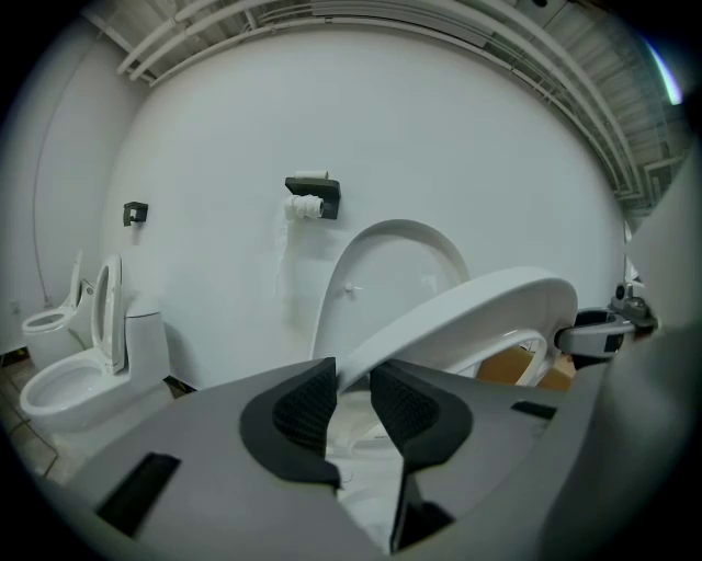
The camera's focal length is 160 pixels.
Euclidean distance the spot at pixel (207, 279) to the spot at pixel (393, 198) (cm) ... 80
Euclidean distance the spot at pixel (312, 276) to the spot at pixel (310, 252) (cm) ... 8
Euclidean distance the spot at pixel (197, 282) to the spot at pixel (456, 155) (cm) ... 122
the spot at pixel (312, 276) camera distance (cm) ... 56
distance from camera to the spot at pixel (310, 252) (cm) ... 56
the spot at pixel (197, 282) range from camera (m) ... 0.58
